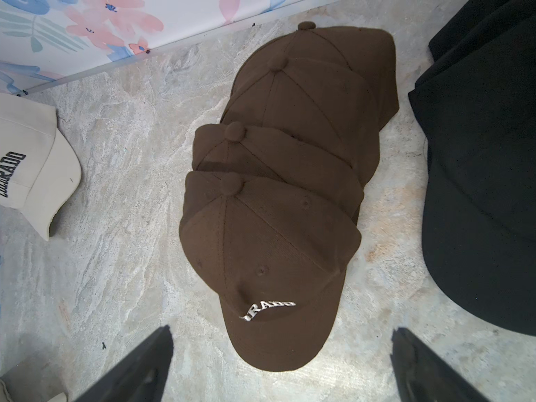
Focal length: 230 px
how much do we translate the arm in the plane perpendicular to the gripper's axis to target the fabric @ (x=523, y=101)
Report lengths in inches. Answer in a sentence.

Jog 6.8 inches right and 3.0 inches up.

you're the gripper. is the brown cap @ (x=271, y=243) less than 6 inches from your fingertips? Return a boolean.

true

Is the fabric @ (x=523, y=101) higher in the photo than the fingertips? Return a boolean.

True.

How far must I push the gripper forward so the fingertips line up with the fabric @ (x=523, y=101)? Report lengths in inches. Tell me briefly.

Looks like 4.9 inches.

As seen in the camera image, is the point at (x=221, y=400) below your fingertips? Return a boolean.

True.

